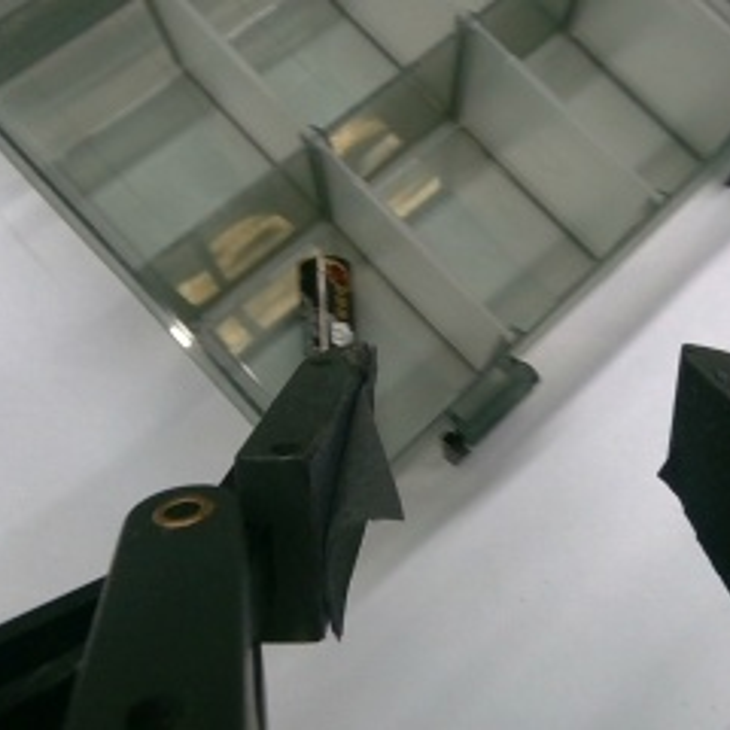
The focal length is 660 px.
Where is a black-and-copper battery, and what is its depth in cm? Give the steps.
Pixel: (323, 269)
Endpoints: (303, 304), (352, 300)
Apparent size = sqrt((352 - 303)^2 + (304 - 300)^2) = 49 px
Physical size ≈ 1.2 cm
Distance = focal length * physical size / apparent size = 660 * 1.2 / 49 = 16.2 cm
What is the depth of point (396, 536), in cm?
16.9
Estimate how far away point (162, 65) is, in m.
0.188
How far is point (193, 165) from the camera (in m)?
0.183
